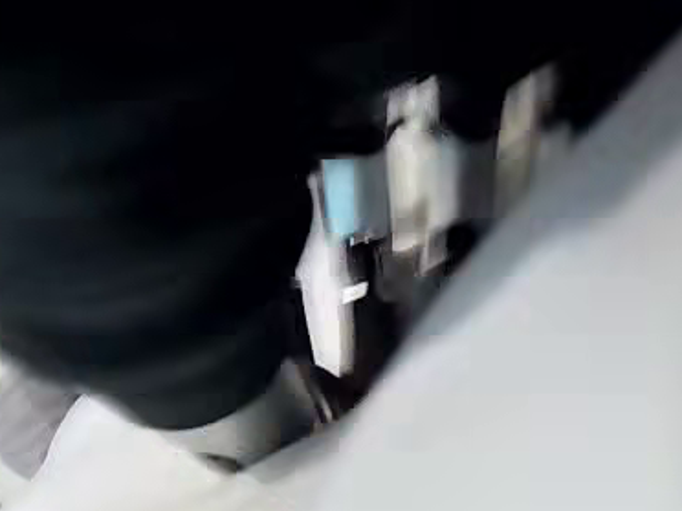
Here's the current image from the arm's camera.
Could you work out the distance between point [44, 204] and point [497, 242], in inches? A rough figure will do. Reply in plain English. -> Going straight from point [44, 204] to point [497, 242] covers 3 inches.
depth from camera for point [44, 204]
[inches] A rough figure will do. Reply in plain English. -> The range from the camera to point [44, 204] is 3 inches.
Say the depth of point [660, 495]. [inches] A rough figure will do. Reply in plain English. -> Point [660, 495] sits 3 inches from the camera.
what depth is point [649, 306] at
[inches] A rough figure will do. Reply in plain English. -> Measured from the camera, point [649, 306] is 4 inches away.
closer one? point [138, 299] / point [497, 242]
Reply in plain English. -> Between point [497, 242] and point [138, 299], the nearer to the camera turns out to be point [138, 299].
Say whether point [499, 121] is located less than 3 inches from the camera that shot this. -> no
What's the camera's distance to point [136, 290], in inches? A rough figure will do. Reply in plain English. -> Point [136, 290] is at a depth of 3 inches.
